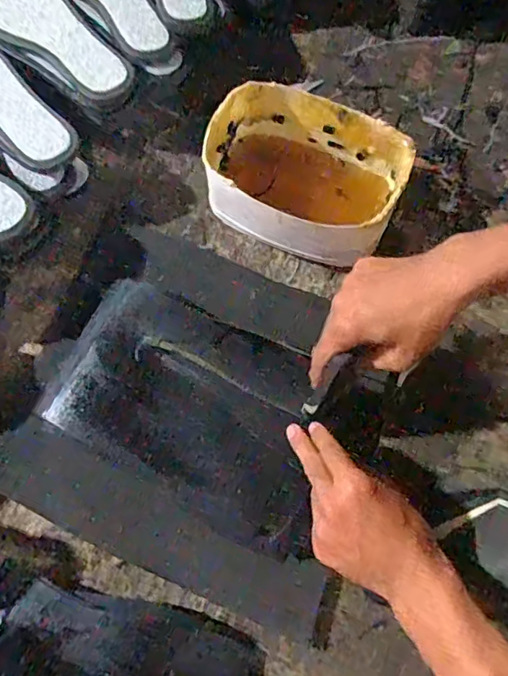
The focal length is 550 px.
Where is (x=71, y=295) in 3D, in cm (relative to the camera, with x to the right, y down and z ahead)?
(-18.1, -4.2, 53.7)

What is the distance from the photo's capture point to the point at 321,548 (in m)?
0.425

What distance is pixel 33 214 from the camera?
0.527m

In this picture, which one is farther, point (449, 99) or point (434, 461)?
point (449, 99)

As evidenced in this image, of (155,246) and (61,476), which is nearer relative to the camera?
(61,476)

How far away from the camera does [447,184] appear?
25.07 inches

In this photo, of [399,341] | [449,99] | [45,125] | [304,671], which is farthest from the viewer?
[449,99]

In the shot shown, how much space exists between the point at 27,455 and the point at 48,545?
88 mm

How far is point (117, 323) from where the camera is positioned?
21.19 inches

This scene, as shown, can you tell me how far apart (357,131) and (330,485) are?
0.339 metres

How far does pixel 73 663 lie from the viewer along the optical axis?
19.15 inches

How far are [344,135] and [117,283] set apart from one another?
27.7 centimetres

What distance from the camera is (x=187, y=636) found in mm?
501

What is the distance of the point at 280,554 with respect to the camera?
517mm

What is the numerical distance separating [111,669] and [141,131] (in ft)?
1.773

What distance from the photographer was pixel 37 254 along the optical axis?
1.730 ft

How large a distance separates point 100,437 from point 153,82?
385mm

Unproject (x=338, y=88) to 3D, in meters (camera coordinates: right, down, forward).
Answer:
(0.108, -0.320, 0.682)

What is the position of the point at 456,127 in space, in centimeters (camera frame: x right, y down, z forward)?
(25.0, -26.0, 66.5)

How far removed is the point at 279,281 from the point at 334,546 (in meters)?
0.292

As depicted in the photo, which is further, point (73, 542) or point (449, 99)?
point (449, 99)

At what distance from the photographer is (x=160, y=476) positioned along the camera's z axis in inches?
20.66

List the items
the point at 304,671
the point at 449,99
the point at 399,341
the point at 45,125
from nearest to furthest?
the point at 399,341
the point at 304,671
the point at 45,125
the point at 449,99
